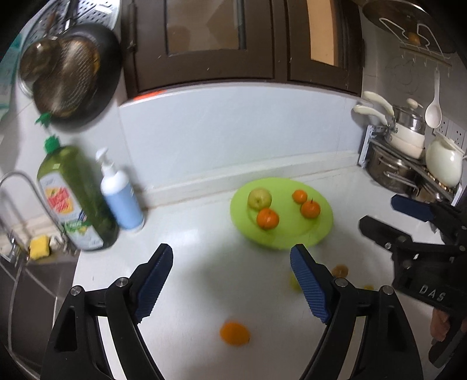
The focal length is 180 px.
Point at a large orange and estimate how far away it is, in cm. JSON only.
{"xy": [268, 218], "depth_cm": 32.3}
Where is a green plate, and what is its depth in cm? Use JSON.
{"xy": [294, 229], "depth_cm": 33.7}
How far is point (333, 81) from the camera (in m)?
0.421
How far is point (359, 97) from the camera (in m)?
0.476
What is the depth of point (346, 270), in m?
0.232
